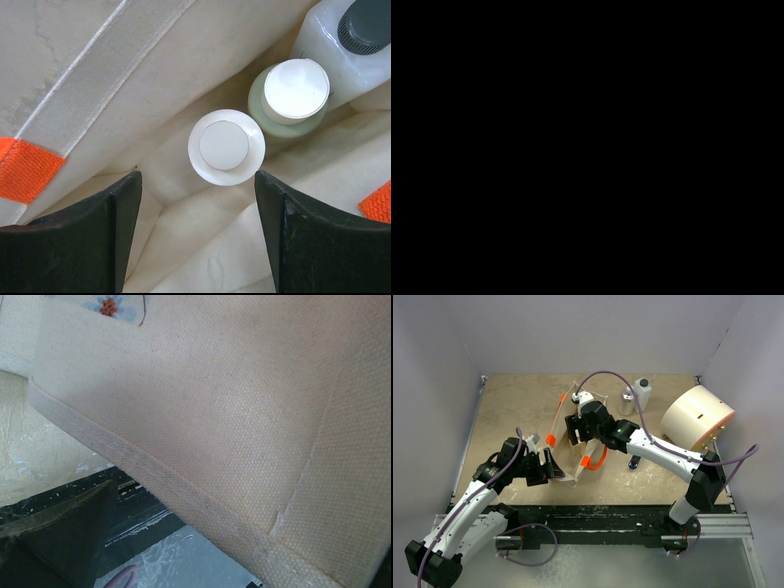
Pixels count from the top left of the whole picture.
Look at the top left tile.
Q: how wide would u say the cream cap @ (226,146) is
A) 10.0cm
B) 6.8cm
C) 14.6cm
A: B)
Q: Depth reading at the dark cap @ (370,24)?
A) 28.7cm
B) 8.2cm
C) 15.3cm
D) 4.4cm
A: C)
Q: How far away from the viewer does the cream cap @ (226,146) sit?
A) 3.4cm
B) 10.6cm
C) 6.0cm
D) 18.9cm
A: D)
